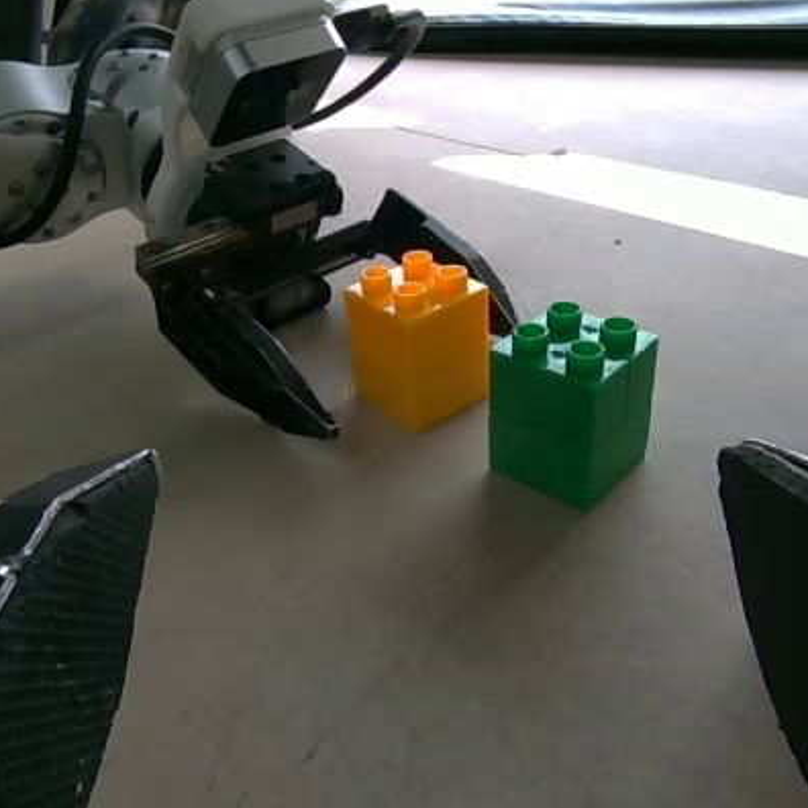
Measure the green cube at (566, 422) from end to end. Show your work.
True size ≈ 5.2 cm
Edges: (559, 498), (579, 308)
Size in pixels = √((579 − 559)² + (498 − 308)²) = 191 px
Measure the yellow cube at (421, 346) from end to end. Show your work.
True size ≈ 5.6 cm
Edges: (410, 252), (431, 426)
Size in pixels = √((431 − 410)² + (426 − 252)²) = 175 px
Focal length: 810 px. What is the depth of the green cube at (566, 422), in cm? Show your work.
Depth = focal length × true size / size in pixels = 810 × 5.2 / 191 = 22.1 cm
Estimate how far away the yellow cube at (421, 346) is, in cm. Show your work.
Depth = focal length × true size / size in pixels = 810 × 5.6 / 175 = 25.9 cm
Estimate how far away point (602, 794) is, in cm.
15.4
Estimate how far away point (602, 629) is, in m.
0.19
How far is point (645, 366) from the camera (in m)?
0.21
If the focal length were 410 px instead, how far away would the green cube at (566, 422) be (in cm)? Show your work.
Depth = focal length × true size / size in pixels = 410 × 5.2 / 191 = 11.2 cm
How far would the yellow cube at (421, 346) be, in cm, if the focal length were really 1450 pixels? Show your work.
Depth = focal length × true size / size in pixels = 1450 × 5.6 / 175 = 46.4 cm
